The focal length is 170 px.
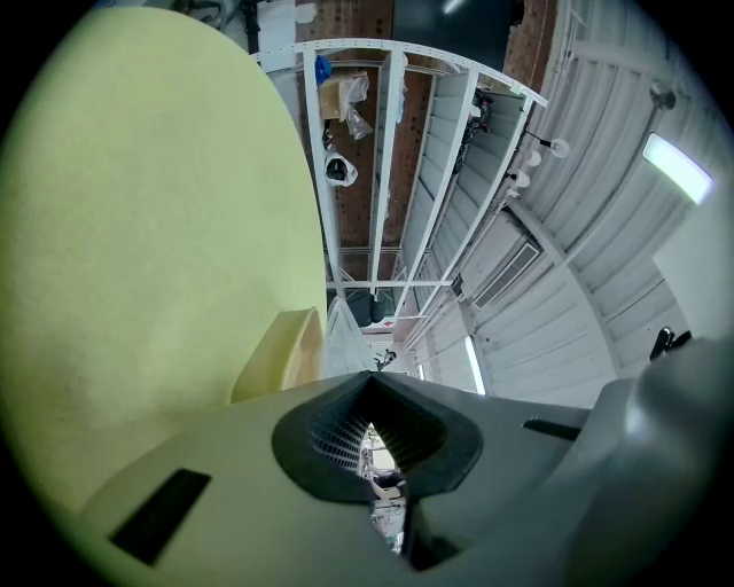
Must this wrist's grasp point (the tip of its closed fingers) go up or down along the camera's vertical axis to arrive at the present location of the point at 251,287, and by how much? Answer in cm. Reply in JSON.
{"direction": "up", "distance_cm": 5.5}

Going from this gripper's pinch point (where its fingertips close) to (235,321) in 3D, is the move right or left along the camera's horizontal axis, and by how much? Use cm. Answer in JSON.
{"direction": "left", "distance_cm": 12.5}

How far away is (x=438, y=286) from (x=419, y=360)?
144.66 inches

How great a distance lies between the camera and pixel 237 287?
13.5 cm

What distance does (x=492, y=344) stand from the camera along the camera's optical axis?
2.39 meters

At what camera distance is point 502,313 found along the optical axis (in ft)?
7.29

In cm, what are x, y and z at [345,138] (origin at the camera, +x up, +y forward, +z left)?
(137.9, 127.6, 20.3)

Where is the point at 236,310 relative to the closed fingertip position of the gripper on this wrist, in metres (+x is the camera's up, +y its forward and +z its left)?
(0.034, 0.023, 0.126)

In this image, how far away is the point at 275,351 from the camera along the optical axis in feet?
0.49

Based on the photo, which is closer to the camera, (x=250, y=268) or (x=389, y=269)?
(x=250, y=268)

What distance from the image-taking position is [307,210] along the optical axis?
1.124 ft

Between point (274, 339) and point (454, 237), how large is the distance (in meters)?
1.99

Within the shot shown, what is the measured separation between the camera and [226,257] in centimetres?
11.9

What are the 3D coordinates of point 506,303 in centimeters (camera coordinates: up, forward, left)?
(-21.3, 215.8, -204.5)

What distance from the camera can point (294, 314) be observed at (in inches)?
8.16

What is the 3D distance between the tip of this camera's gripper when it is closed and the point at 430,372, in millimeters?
5172

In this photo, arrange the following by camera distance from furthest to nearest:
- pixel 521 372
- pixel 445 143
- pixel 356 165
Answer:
pixel 521 372 > pixel 356 165 > pixel 445 143

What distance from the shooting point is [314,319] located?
22.9 centimetres

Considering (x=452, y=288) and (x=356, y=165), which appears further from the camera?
(x=452, y=288)

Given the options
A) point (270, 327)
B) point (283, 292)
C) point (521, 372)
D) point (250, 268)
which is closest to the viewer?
point (250, 268)

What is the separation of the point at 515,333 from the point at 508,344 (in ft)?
0.74

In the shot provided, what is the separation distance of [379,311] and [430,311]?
2.49 metres

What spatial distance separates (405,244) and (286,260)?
2121 millimetres

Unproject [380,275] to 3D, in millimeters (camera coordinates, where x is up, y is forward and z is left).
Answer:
(231, 2998, -211)

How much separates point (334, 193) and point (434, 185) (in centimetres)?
95.9

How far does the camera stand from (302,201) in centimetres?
30.1

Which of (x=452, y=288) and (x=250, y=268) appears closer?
(x=250, y=268)
